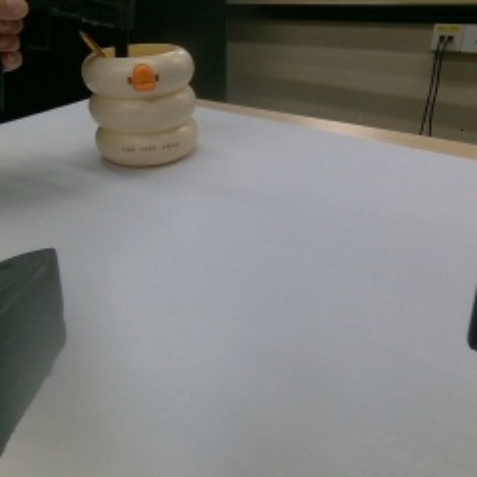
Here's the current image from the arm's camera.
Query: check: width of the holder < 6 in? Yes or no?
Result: yes
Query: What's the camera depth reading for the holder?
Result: 15 in
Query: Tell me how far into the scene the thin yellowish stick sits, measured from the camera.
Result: 14 in
